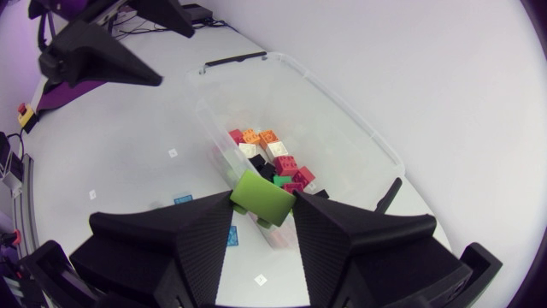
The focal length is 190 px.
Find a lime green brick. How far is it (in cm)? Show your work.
Location: (263, 197)
Edge pixels: (236, 184), (286, 217)
Apparent span = sqrt((286 - 236)**2 + (217 - 184)**2) = 60 px
True span ~ 3.2 cm
Depth = focal length * true span / apparent span = 190 * 3.2 / 60 = 10.1 cm
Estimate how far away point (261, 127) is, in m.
0.42
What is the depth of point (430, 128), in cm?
35.9
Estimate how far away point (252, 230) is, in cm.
30.1
